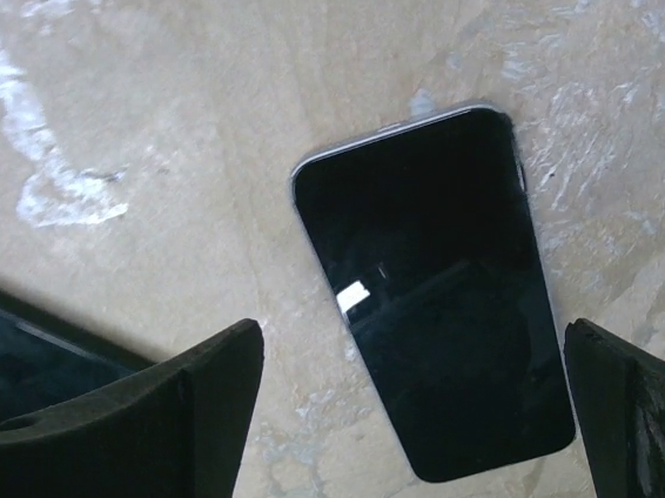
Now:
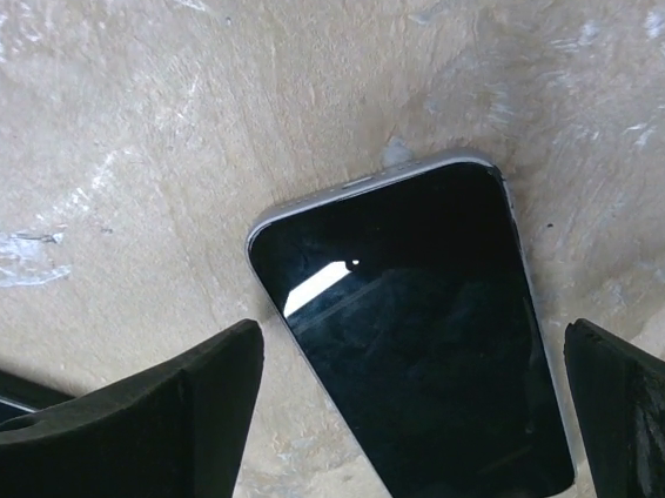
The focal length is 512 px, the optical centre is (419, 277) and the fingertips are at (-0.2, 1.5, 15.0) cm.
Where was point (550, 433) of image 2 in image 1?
[553, 384]
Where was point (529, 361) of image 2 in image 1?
[534, 305]
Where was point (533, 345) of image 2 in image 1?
[539, 293]
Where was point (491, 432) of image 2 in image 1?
[499, 380]
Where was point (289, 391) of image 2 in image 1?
[312, 339]
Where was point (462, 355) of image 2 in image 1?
[475, 296]
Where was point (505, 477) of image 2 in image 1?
[512, 433]
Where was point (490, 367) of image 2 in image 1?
[499, 310]
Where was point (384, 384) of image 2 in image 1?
[403, 327]
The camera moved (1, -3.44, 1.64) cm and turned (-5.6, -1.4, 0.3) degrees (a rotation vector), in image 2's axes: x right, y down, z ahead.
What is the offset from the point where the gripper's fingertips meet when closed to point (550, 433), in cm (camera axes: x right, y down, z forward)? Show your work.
In image 1: (553, 384)
Lens distortion: small
With the camera's turn undone = (553, 384) rotated by (5.6, 1.4, -0.3) degrees = (565, 332)
Shift in y = 332 - 433 = -101 px
Pixels from centre = 332 - 277 = 55 px
Depth = (focal length * move down - pixels from centre * move ahead) / shift = (512 * (-3.44) - 55 * 1.64) / (-101) = (-1761.28 - 90.2) / (-101) = -1851.48 / (-101) = 18.3 cm
Right of the camera = (x - centre x) * depth / focal length = (550 - 419) * 18.3 / 512 = 4.7 cm
Down from the camera = (y - centre y) * depth / focal length = (433 - 277) * 18.3 / 512 = 5.6 cm
Offset = (right, down, depth) - fingertips = (4.7, 5.6, 18.3) - (-0.2, 1.5, 15.0) = (4.9, 4.1, 3.3) cm
Between the fingers? no
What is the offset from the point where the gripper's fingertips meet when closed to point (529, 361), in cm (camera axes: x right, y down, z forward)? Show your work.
In image 1: (534, 305)
Lens distortion: small
With the camera's turn undone = (534, 305) rotated by (5.6, 1.4, -0.3) degrees = (547, 254)
Shift in y = 254 - 361 = -107 px
Pixels from centre = 254 - 277 = -23 px
Depth = (focal length * move down - pixels from centre * move ahead) / shift = (512 * (-3.44) - (-23) * 1.64) / (-107) = (-1761.28 - (-37.72)) / (-107) = -1723.56 / (-107) = 16.1 cm
Right of the camera = (x - centre x) * depth / focal length = (529 - 419) * 16.1 / 512 = 3.5 cm
Down from the camera = (y - centre y) * depth / focal length = (361 - 277) * 16.1 / 512 = 2.6 cm
Offset = (right, down, depth) - fingertips = (3.5, 2.6, 16.1) - (-0.2, 1.5, 15.0) = (3.7, 1.1, 1.1) cm
Between the fingers? maybe
